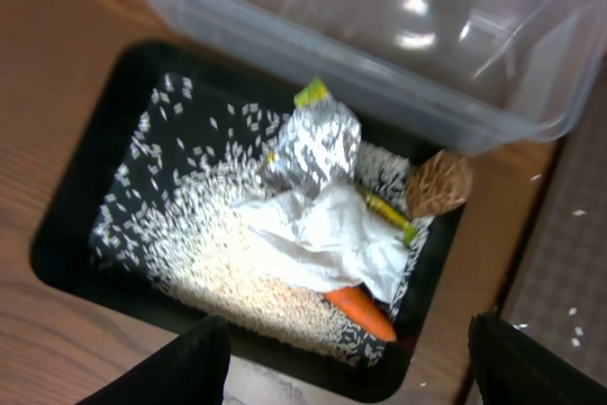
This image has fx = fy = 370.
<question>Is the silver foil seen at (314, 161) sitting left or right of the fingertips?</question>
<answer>Left</answer>
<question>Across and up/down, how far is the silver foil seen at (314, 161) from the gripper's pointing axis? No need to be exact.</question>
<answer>0.03 meters to the left; 0.02 meters down</answer>
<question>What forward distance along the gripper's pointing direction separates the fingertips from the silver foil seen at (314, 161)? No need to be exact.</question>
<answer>0.19 meters</answer>
